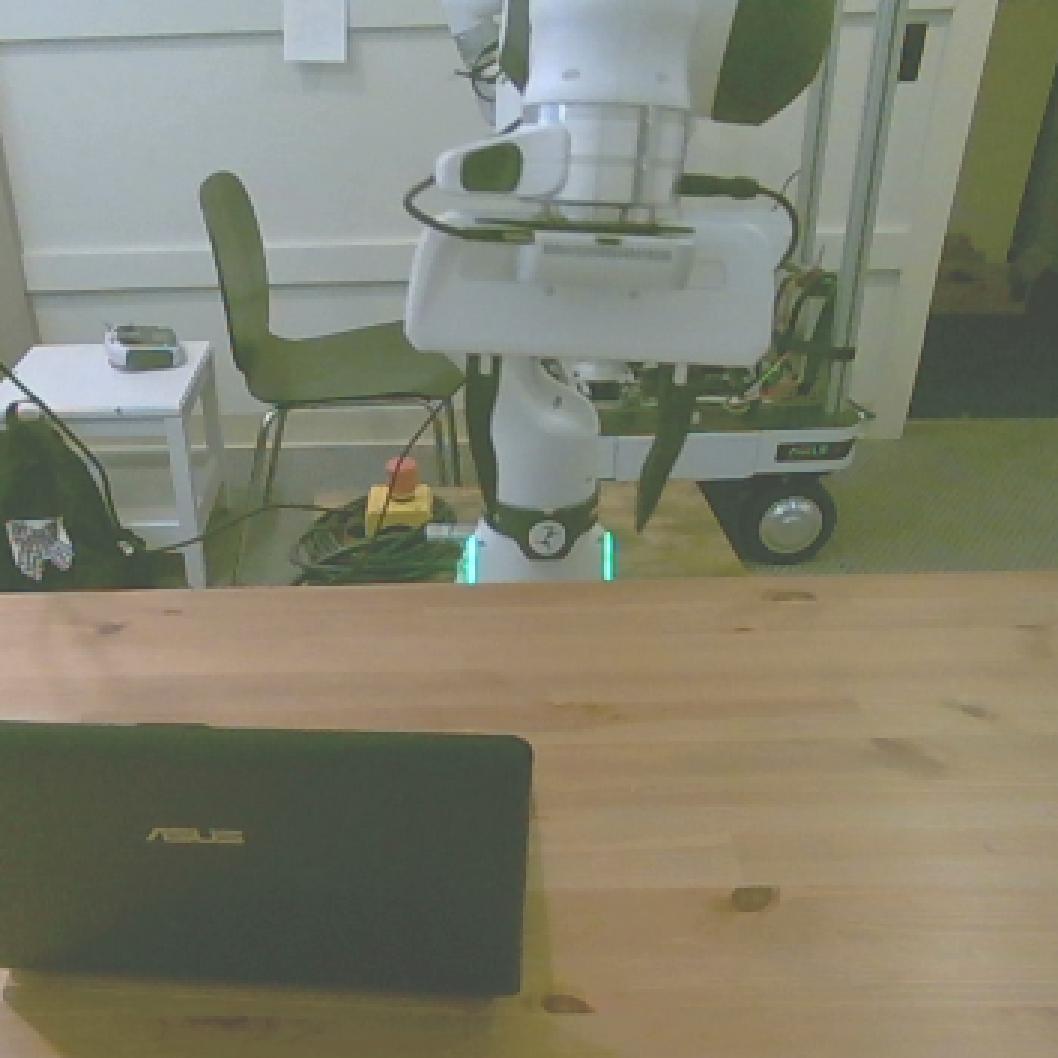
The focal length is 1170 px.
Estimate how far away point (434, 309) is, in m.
0.63
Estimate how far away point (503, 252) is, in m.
0.62
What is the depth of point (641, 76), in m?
0.56
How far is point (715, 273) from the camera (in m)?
0.62
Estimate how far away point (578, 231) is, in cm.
60.5
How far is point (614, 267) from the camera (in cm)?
62.2
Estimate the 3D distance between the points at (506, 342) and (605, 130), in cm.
11.5
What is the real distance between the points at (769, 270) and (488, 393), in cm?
15.9
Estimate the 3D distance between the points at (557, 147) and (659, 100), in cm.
5.2
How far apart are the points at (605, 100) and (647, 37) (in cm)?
3.2
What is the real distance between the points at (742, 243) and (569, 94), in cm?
11.9
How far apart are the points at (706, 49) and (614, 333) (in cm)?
16.1
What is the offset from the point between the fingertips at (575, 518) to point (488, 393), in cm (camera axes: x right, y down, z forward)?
-5.5, -6.6, -3.6
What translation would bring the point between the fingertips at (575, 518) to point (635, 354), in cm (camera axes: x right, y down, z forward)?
2.3, -8.2, -5.5
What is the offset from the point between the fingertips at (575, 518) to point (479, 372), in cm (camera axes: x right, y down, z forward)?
-6.0, -7.6, -4.0
